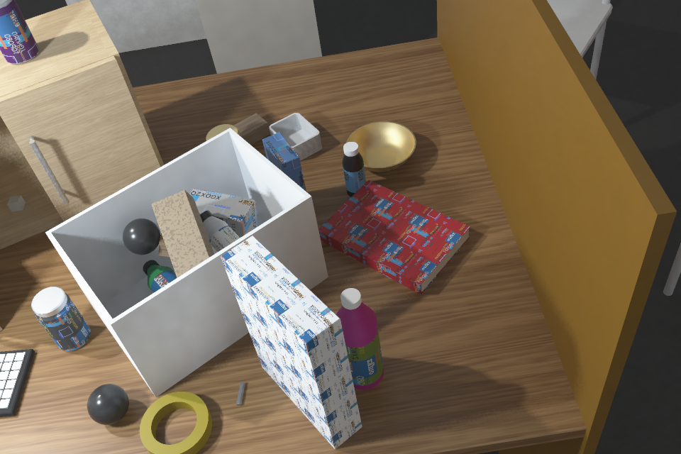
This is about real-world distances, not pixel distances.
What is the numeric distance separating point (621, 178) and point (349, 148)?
68.6cm

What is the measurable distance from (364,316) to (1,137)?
1.04 m

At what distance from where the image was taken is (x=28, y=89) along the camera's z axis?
1.30 metres

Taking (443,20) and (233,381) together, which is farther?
(443,20)

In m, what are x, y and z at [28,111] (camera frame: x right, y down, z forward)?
(-0.587, -0.217, 1.323)

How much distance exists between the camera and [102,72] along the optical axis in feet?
4.40

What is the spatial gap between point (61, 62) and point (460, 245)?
2.778 ft

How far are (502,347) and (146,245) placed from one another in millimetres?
649

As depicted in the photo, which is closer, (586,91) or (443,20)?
(586,91)

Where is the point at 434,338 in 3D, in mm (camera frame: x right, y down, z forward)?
(164, 195, 1226)

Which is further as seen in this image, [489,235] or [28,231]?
[28,231]

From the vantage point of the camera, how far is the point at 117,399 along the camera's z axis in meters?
1.15

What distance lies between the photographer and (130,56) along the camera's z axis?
3565 millimetres

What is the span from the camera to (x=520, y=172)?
48.54 inches

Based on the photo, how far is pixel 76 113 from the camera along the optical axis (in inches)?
53.95

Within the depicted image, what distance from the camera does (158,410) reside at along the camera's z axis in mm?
1166

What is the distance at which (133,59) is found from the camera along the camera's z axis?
139.33 inches
